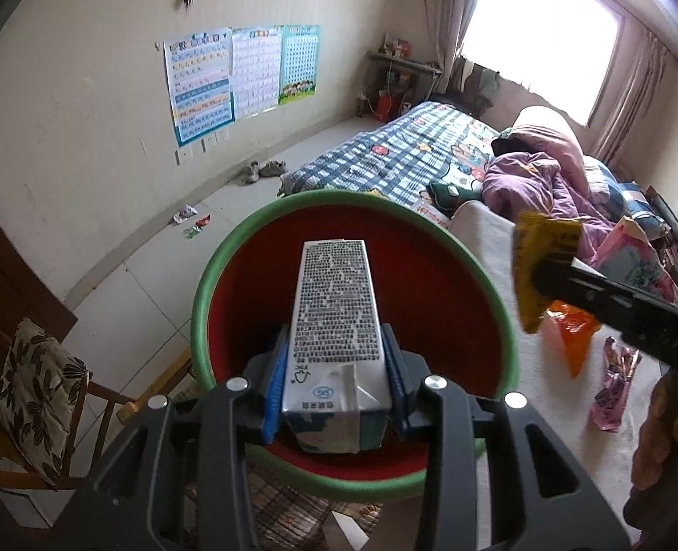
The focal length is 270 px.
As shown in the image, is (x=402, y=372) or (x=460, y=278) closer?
(x=402, y=372)

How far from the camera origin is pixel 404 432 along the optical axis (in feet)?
0.208

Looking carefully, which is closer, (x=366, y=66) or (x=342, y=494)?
(x=342, y=494)

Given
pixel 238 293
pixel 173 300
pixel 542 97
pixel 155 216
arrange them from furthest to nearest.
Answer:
pixel 542 97 → pixel 155 216 → pixel 173 300 → pixel 238 293

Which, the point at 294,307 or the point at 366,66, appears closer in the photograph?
the point at 294,307

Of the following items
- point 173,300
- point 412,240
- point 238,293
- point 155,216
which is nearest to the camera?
point 238,293

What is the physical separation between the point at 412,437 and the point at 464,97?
9.523 ft

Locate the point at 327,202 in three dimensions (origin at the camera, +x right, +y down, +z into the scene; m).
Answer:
(-0.010, -0.064, 0.236)

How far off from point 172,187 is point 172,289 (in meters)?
0.561

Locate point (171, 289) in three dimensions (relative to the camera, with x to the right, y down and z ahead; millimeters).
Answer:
(-760, 72, 1070)

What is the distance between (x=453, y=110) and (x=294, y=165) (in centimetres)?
131.8

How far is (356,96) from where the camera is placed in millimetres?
2242

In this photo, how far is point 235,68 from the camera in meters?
1.064

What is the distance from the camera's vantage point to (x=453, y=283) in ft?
0.776

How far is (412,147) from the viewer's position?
1.149 m

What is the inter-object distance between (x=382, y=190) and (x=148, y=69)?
1.127 meters

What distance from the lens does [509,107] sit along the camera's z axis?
1.867m

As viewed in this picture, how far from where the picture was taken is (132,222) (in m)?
1.077

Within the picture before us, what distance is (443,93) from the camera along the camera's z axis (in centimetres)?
206.2

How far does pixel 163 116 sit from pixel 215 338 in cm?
128.9

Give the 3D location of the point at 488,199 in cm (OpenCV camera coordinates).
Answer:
(52.3, -26.1, 82.7)

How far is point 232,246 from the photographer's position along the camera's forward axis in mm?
190

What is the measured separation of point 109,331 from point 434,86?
305.4 cm
